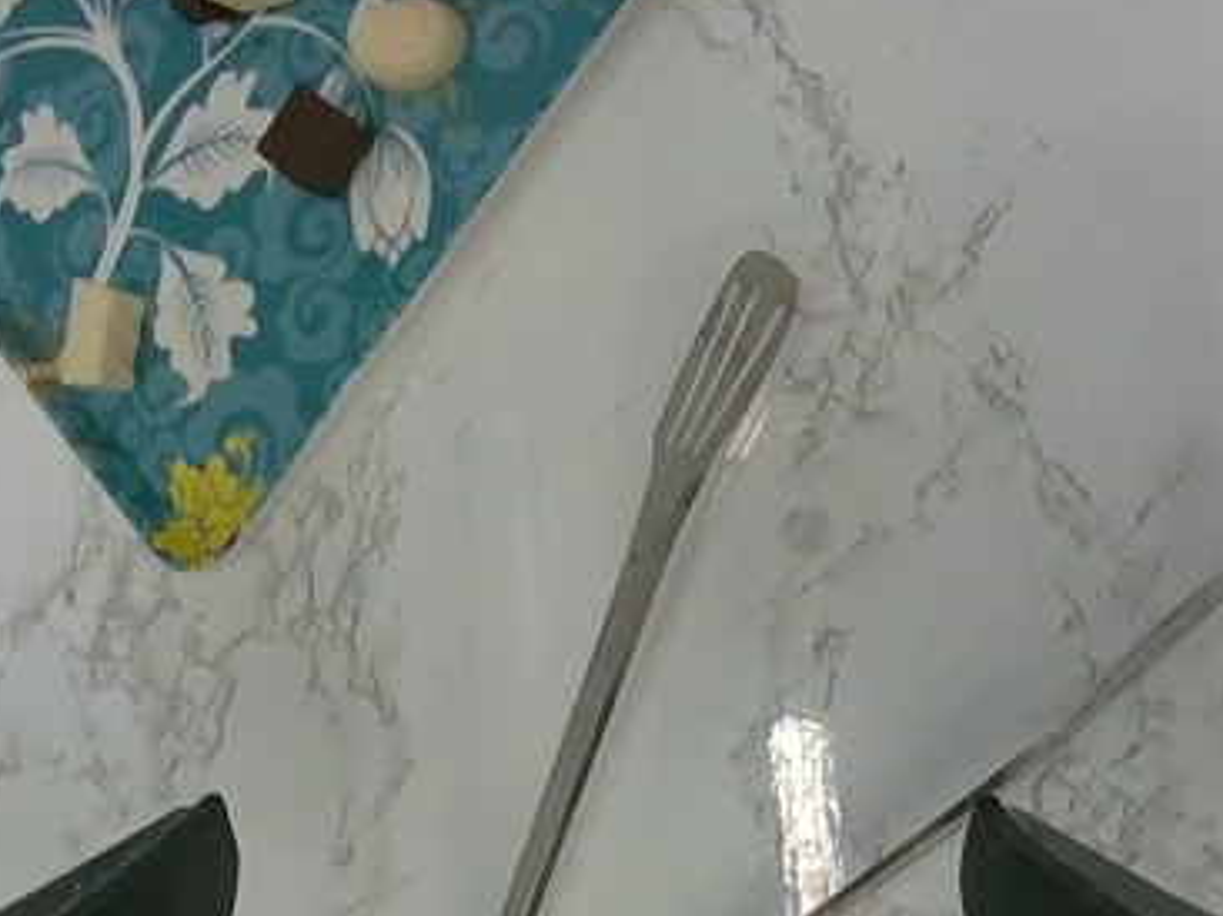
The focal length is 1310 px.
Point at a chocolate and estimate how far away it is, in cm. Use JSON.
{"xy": [315, 142], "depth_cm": 39.9}
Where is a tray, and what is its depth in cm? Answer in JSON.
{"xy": [48, 51], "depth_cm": 48.1}
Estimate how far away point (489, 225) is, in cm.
39.5
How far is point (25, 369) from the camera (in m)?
0.468
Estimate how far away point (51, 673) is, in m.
0.481
